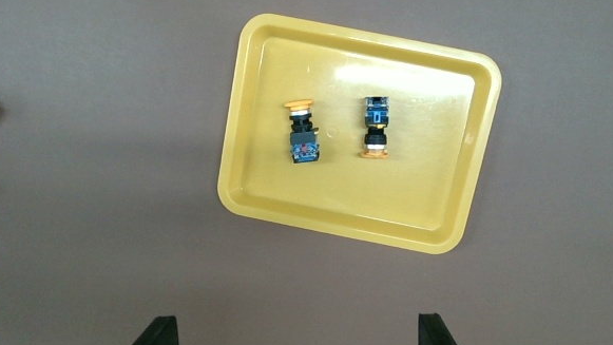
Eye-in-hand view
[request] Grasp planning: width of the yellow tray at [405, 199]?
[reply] 33.0 centimeters, roughly.
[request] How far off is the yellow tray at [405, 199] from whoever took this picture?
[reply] Somewhere near 56.2 centimeters.
